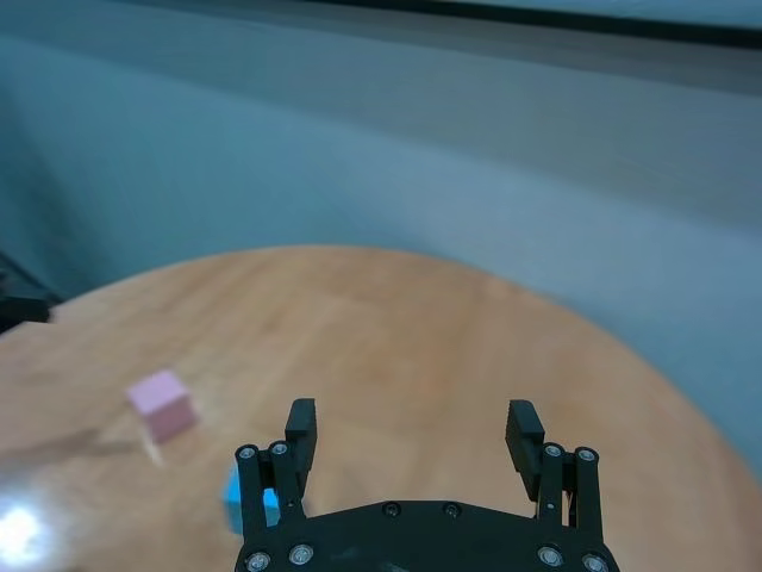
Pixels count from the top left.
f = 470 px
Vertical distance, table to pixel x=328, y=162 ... 0.067 m
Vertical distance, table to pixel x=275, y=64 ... 0.169 m
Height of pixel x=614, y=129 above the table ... 0.170 m
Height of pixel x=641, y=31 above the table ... 0.242 m
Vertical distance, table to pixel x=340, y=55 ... 0.191 m
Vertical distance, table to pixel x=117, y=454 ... 0.000 m
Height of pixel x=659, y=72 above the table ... 0.215 m
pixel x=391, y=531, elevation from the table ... 0.163 m
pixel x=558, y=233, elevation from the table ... 0.068 m
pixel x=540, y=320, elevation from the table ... 0.000 m
